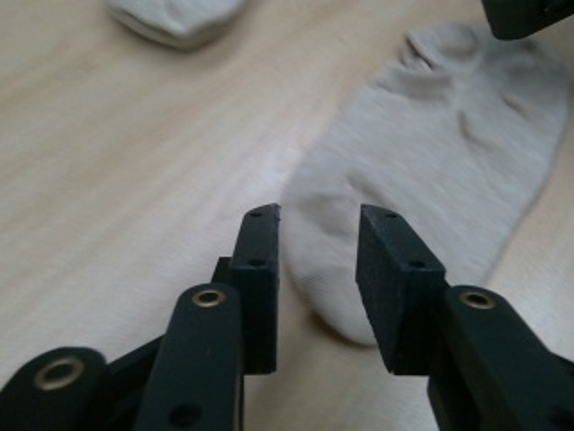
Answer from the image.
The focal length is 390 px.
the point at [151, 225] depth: 5.8 in
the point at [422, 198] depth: 5.9 in
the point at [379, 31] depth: 8.2 in
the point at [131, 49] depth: 7.6 in
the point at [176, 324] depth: 2.5 in
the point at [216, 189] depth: 6.1 in
